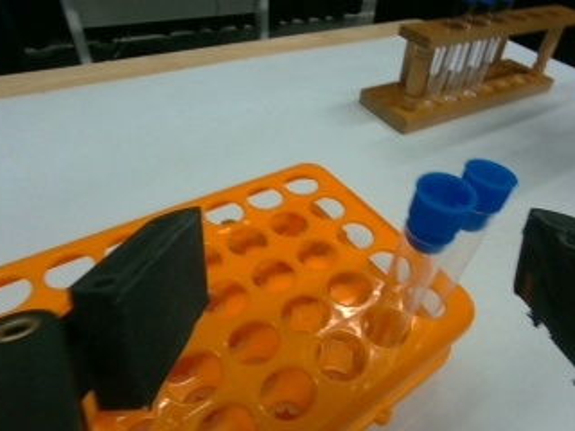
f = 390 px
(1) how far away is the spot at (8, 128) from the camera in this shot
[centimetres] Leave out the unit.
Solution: 32.7
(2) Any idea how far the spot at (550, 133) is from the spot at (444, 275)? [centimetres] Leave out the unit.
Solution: 31.9
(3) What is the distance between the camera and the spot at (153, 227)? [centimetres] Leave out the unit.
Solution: 8.7
